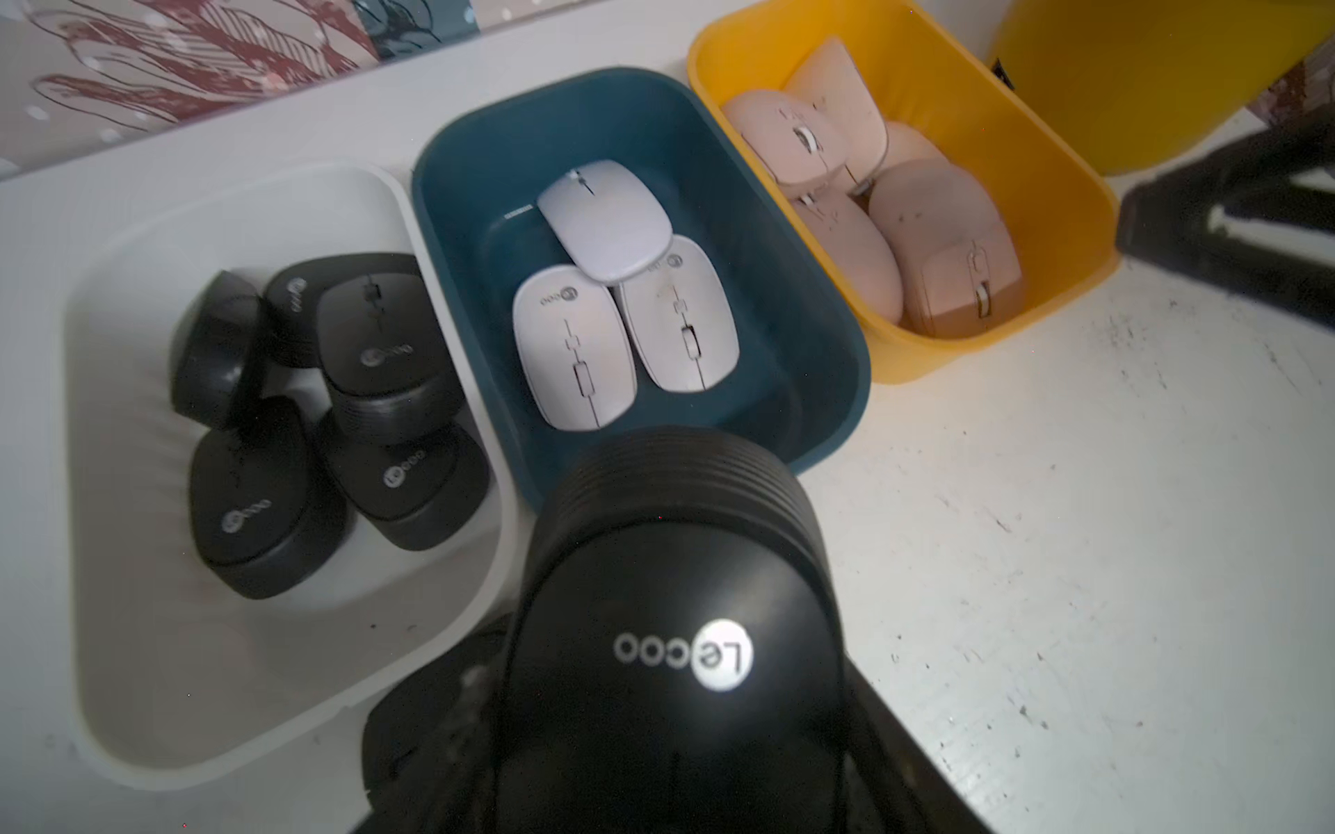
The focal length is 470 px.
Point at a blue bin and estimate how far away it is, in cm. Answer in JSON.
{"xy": [790, 401], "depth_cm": 26.5}
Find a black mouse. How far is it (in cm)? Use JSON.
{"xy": [396, 392], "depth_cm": 20.7}
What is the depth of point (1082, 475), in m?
0.26
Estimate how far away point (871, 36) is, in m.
0.33
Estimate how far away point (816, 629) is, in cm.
7.4
